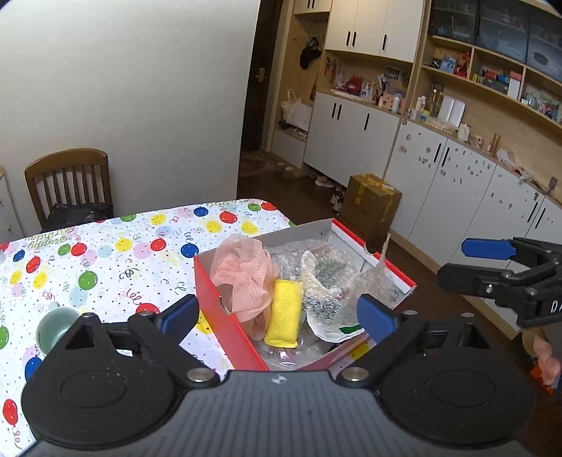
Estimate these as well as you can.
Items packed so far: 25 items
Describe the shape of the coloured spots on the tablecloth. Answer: The spots are round.
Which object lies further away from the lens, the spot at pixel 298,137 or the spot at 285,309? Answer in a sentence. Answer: The spot at pixel 298,137 is further away.
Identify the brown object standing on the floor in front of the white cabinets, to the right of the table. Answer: It is a cardboard box.
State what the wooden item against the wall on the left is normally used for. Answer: Sitting on
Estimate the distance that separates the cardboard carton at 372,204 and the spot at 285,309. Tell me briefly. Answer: Roughly 168.8cm.
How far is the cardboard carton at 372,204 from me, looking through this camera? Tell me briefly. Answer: Maybe 184.2cm.
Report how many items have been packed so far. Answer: 25 items
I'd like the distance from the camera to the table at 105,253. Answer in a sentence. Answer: I'd say 46.4cm.
